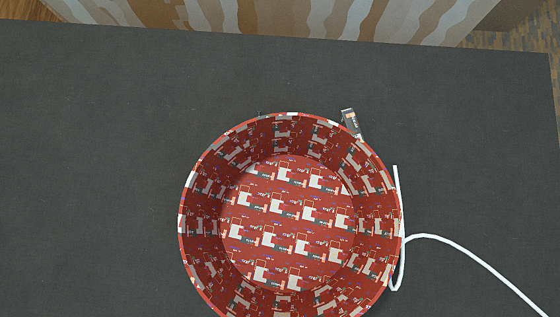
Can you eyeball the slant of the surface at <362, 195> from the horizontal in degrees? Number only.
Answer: 80
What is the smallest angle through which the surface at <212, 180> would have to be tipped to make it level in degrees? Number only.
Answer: 81
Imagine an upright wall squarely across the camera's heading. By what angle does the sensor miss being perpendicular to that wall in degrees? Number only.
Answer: 12
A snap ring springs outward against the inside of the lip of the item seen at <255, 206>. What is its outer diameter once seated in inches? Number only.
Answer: 9.5
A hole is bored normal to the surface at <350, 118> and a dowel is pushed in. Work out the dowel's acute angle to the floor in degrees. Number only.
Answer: 90
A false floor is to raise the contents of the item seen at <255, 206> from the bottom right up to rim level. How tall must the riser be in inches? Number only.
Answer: 4.9
